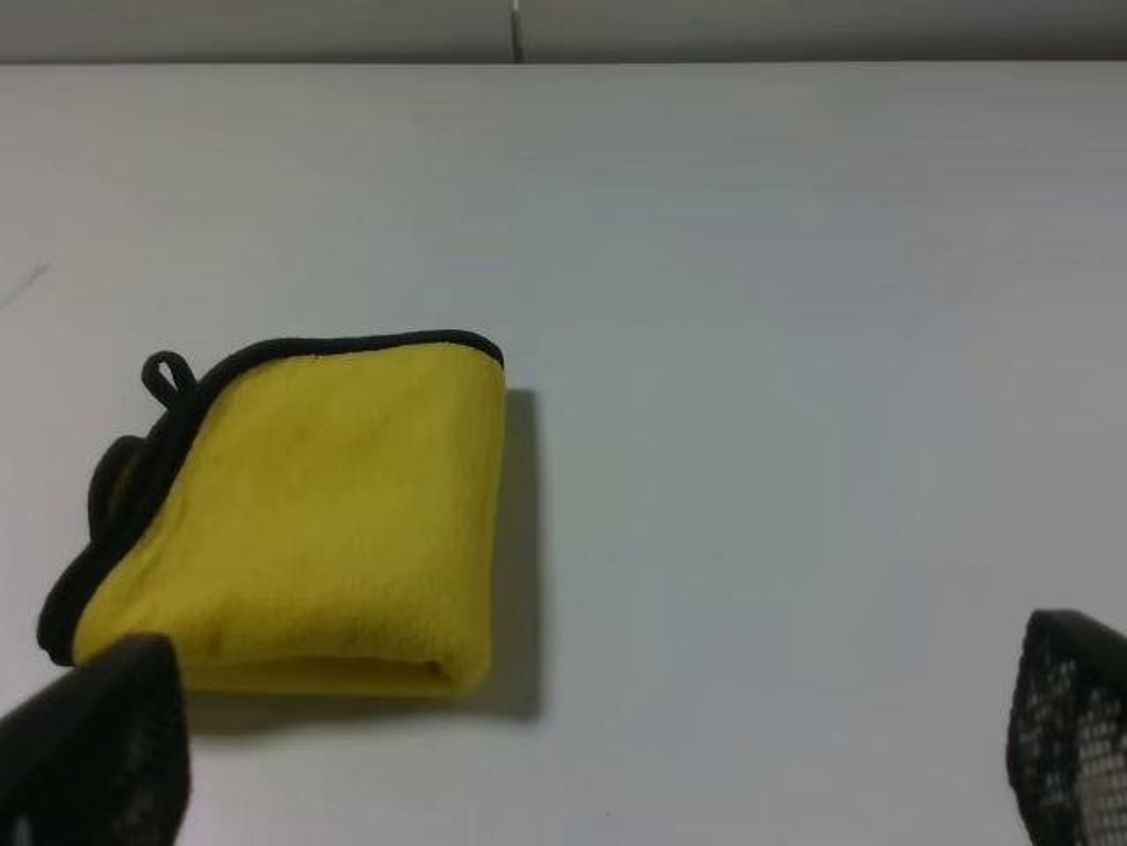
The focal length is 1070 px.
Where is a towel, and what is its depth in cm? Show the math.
Pixel: (317, 512)
Edges: (90, 509), (497, 514)
Span in the image = √((497 − 90)² + (514 − 509)²) = 407 px
Real span ≈ 15.5 cm
Distance from the camera = focal length × real span ÷ span in the image = 1070 × 15.5 ÷ 407 = 40.7 cm
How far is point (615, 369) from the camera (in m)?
0.494
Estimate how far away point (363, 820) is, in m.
0.368
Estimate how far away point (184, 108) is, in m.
0.635
